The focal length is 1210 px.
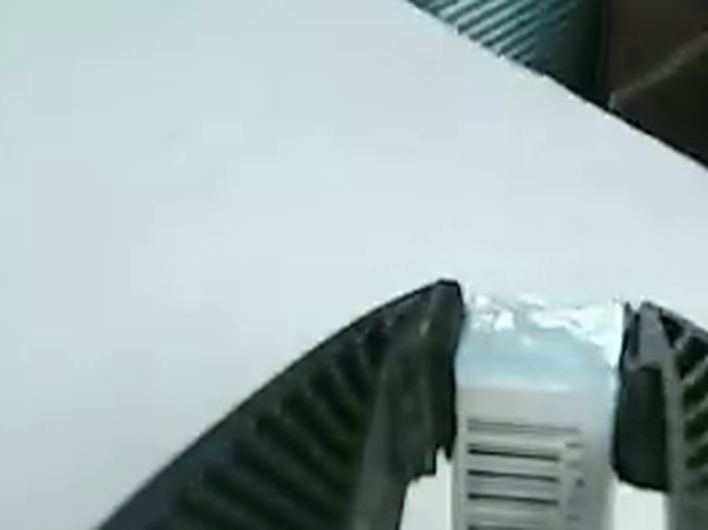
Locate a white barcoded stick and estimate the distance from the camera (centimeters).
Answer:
(531, 512), 13.1 centimeters

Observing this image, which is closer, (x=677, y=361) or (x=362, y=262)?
(x=677, y=361)

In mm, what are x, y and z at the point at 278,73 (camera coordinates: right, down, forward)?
(-35, -88, 567)

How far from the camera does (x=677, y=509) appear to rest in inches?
4.00

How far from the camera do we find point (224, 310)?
1.540 ft

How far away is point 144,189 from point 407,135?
0.112 m

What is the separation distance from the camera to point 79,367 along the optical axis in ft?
1.485

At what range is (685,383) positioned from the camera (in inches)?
4.66

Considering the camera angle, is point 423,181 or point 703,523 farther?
point 423,181

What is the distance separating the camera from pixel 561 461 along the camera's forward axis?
12.7 centimetres

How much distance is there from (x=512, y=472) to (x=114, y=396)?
1.081 ft

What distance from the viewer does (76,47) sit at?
1.897 feet

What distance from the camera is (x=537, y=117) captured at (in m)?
0.546

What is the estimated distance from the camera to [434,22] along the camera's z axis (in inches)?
23.50

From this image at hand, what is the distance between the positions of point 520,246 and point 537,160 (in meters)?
0.054

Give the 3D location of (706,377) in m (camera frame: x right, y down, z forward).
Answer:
(0.035, 0.012, 0.120)

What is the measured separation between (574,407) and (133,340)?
0.351 meters

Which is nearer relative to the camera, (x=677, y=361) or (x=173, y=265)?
(x=677, y=361)
